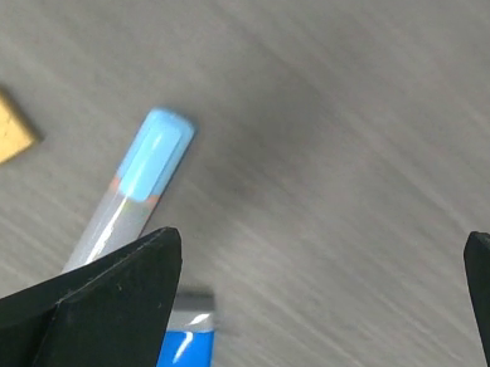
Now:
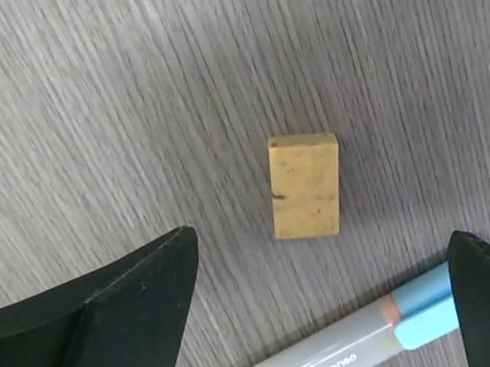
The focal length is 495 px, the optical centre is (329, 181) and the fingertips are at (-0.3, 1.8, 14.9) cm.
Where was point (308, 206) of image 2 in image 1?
out of view
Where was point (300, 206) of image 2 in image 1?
out of view
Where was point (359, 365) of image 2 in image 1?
[119, 235]
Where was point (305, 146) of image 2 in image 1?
out of view
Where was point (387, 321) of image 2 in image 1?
[115, 190]
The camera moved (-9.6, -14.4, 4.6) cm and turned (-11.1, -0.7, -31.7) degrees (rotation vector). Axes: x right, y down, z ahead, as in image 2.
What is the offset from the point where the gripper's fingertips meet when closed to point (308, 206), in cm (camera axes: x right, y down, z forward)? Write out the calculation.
Same point in image 1: out of view, so can't triangulate
Depth ≈ 16.0 cm
Right of the camera = (x - centre x) * depth / focal length = (308 - 329) * 16.0 / 495 = -0.7 cm
Down from the camera = (y - centre y) * depth / focal length = (206 - 181) * 16.0 / 495 = 0.8 cm
From the fingertips = (right, down, depth) - fingertips = (-0.7, 0.8, 16.0) - (-0.3, 1.8, 14.9) = (-0.4, -1.0, 1.1) cm
Is that point where the fingertips would close? maybe
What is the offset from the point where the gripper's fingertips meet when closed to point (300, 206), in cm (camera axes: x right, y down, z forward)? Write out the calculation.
Same point in image 1: out of view, so can't triangulate
Depth ≈ 16.0 cm
Right of the camera = (x - centre x) * depth / focal length = (300 - 329) * 16.0 / 495 = -0.9 cm
Down from the camera = (y - centre y) * depth / focal length = (206 - 181) * 16.0 / 495 = 0.8 cm
From the fingertips = (right, down, depth) - fingertips = (-0.9, 0.8, 16.0) - (-0.3, 1.8, 14.9) = (-0.6, -1.0, 1.1) cm
Is that point where the fingertips would close? maybe
